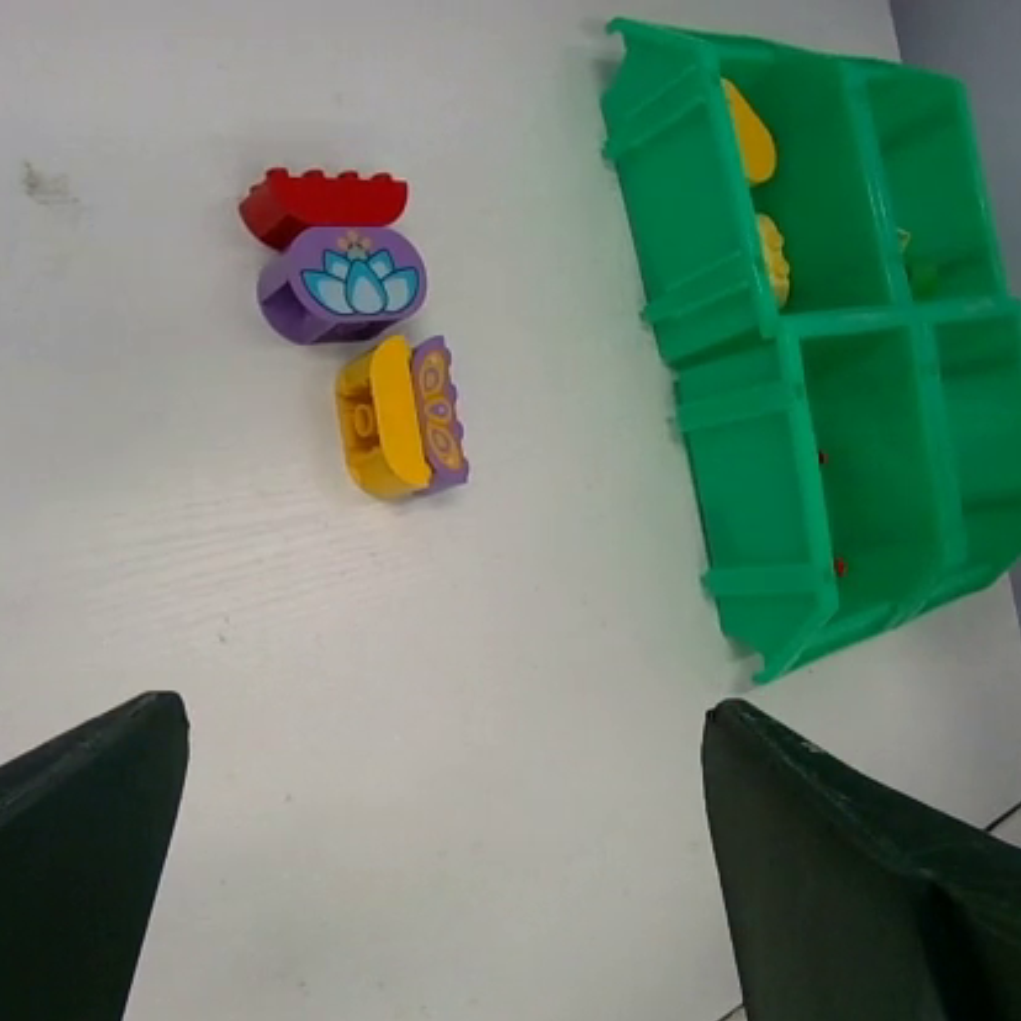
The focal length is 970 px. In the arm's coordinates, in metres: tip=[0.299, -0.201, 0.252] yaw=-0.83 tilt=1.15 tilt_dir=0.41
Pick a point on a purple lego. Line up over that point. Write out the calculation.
Purple lego: pixel (348, 282)
Where the gripper would land: (72, 735)
Gap right in the picture ≈ 0.082 m
Gap up in the picture ≈ 0.177 m
Picture right, in the arm's axes = (cos(yaw), sin(yaw)) = (cos(-0.83), sin(-0.83)) = (0.675, -0.738)
Picture up, in the arm's axes = (-sin(yaw), cos(yaw)) = (0.738, 0.675)
Move = gap right × picture right + gap up × picture up = 0.082 × (0.675, -0.738) + 0.177 × (0.738, 0.675) = (0.186, 0.059) m
New position = tip + move = (0.299, -0.201) + (0.186, 0.059) = (0.485, -0.142) m
Length of the move = √(0.186² + 0.059²) = 0.195 m
Already lined up (within 0.02 m)? 0.195 ≥ 0.02, so no
